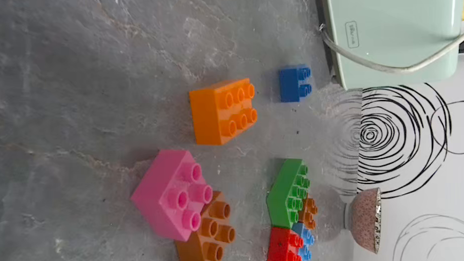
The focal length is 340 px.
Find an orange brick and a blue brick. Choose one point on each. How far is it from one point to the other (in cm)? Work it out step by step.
Orange brick: at (222, 113), depth ≈ 20.1 cm
Blue brick: at (296, 90), depth ≈ 33.3 cm
Difference in the image plane ≈ 8.1 cm
Depth difference = 33.3 - 20.1 = 13.2 cm
Distance = √(difference in the image plane² + depth difference²) = √(8.1² + 13.2²) = 15.5 cm
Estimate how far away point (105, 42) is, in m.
0.15
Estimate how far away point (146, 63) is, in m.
0.17
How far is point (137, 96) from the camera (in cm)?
16.6
